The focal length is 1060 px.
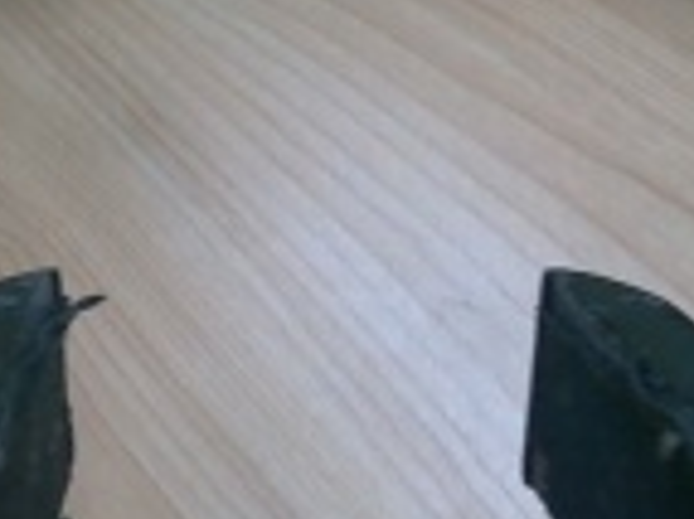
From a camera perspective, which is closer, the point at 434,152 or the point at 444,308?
the point at 444,308

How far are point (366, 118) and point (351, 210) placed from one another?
0.025 meters

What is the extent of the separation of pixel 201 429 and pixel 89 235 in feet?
0.192

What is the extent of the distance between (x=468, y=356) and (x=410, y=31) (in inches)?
3.46

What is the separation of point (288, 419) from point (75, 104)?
106 mm

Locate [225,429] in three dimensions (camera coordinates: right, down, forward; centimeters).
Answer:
(-2.5, 3.4, 20.9)

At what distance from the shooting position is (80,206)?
24.4cm

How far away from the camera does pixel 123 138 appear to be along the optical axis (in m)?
0.254

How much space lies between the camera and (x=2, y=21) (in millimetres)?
282

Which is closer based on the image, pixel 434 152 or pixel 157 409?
pixel 157 409

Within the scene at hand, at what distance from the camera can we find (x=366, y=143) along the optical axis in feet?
0.793

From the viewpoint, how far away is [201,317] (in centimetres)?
22.3

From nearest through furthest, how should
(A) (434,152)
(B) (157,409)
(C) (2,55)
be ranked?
(B) (157,409) → (A) (434,152) → (C) (2,55)

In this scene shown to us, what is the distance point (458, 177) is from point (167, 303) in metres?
0.069

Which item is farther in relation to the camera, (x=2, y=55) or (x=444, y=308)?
(x=2, y=55)

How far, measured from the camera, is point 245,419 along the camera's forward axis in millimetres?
210

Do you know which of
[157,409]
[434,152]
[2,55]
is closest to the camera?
[157,409]

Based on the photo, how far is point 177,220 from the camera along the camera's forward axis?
0.780ft

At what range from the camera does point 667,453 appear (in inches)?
3.09

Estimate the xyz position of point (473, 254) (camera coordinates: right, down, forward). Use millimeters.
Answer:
(25, -1, 222)

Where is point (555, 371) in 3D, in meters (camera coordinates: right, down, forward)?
(0.018, 0.010, 0.098)

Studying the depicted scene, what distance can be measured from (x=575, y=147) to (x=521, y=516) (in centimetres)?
8.2

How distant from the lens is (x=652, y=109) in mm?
236
